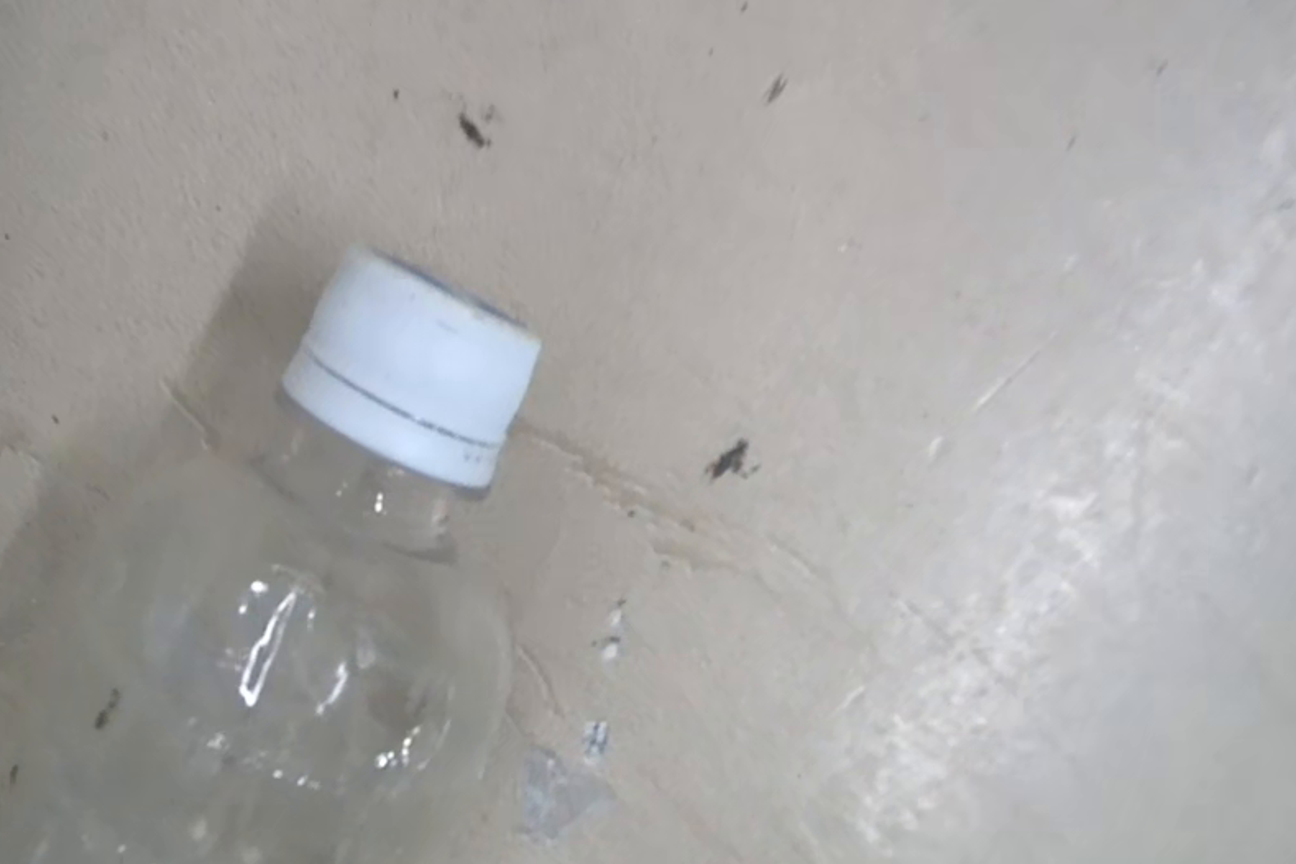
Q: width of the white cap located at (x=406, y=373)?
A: 0.028 m
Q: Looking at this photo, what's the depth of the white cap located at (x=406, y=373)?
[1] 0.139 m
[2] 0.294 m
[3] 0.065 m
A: 1
